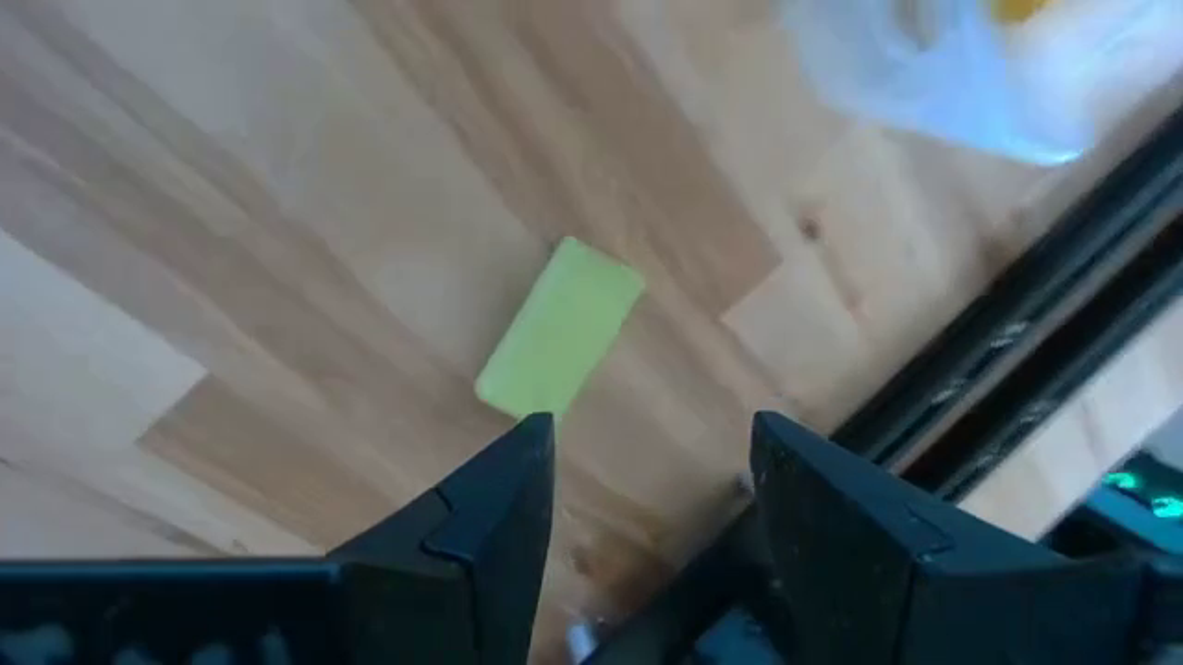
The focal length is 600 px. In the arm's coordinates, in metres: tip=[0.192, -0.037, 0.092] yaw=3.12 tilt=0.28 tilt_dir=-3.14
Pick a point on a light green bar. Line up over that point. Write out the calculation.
Light green bar: pixel (561, 331)
Where the gripper would land: (553, 293)
Gap right in the image: about 0.002 m
Gap up in the image: about -0.014 m
Image right, in the arm's axes = (cos(yaw), sin(yaw)) = (cos(3.12), sin(3.12)) = (-1.000, 0.022)
Image up, in the arm's axes = (-sin(yaw), cos(yaw)) = (-0.022, -1.000)
Move = gap right * image right + gap up * image up = 0.002 * (-1.000, 0.022) + (-0.014) * (-0.022, -1.000) = (-0.002, 0.014) m
Target = tip + move = (0.192, -0.037) + (-0.002, 0.014) = (0.190, -0.023) m
Distance to move = sqrt((-0.002)^2 + 0.014^2) = 0.014 m
Lined up to begin with (within 0.02 m)? 0.014 < 0.02, so yes
